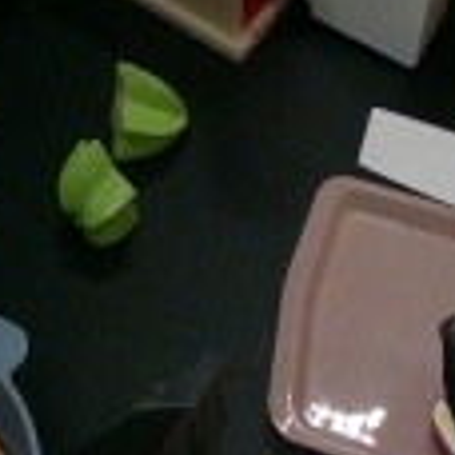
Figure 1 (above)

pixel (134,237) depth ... 40.5 cm
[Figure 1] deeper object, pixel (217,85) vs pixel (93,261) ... pixel (217,85)
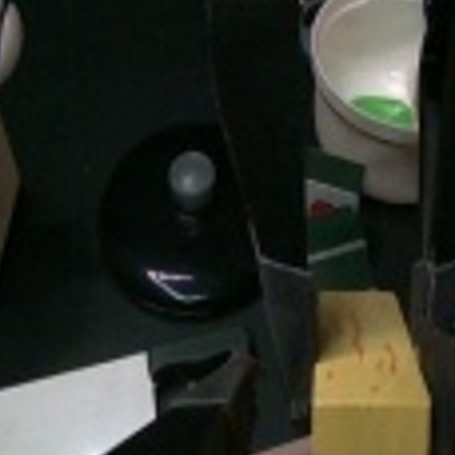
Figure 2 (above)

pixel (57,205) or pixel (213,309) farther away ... pixel (57,205)
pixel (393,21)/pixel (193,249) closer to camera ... pixel (193,249)
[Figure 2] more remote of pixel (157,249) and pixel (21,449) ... pixel (157,249)
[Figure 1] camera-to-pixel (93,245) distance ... 40.2 cm
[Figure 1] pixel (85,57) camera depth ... 49.3 cm
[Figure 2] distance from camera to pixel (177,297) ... 35.9 cm
